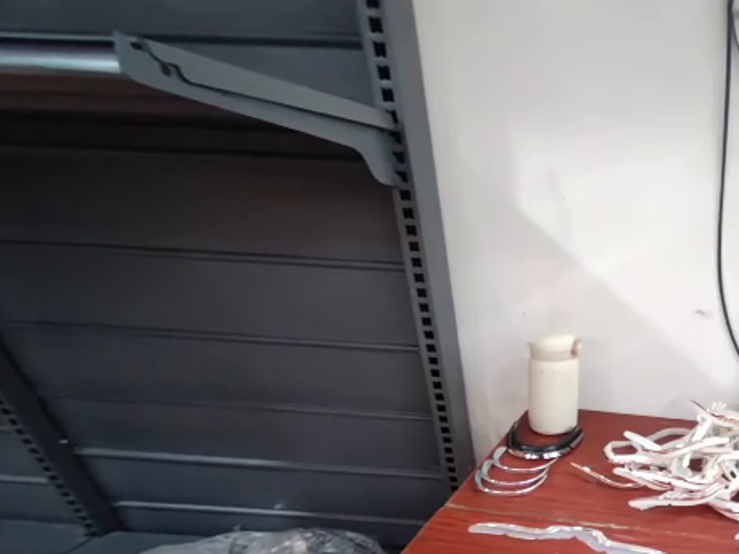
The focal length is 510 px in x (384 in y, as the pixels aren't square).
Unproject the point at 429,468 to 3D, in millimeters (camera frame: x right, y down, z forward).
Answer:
(61, 392, 812)

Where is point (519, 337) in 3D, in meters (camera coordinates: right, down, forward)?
(0.182, 0.101, 0.725)

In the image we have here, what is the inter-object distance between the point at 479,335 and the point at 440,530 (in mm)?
359

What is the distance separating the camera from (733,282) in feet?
1.829

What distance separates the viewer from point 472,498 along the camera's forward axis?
1.755 feet

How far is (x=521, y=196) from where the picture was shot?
65.9 centimetres

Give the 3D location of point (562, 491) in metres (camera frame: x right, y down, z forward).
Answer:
(0.178, 0.309, 0.509)

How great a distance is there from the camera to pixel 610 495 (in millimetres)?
479

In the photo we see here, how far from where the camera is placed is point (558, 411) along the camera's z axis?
0.652 m

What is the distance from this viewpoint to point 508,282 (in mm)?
704

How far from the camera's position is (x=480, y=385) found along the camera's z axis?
78.8 centimetres

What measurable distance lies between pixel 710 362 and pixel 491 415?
1.206 feet

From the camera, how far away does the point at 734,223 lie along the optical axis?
1.773 feet

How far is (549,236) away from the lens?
657 mm
